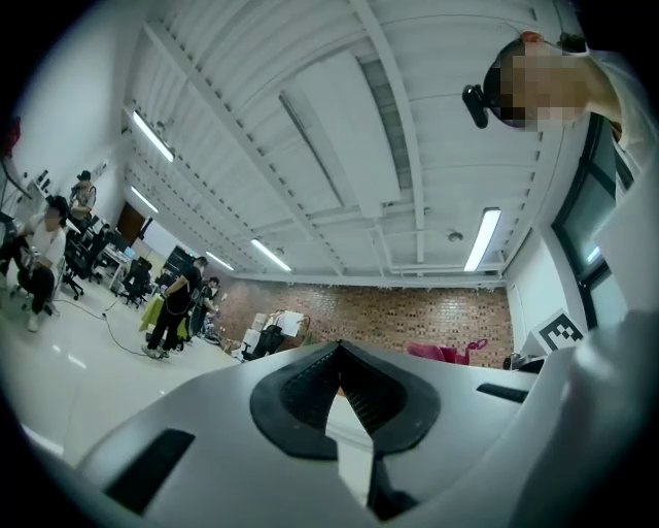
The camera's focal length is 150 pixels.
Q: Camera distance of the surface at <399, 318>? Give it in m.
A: 2.703
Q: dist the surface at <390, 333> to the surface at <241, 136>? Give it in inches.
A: 149.9
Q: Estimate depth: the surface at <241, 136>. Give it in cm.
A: 148.4
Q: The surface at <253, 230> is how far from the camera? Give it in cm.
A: 347.5
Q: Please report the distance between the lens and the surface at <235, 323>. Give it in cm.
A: 449.2
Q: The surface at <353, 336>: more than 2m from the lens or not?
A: Yes
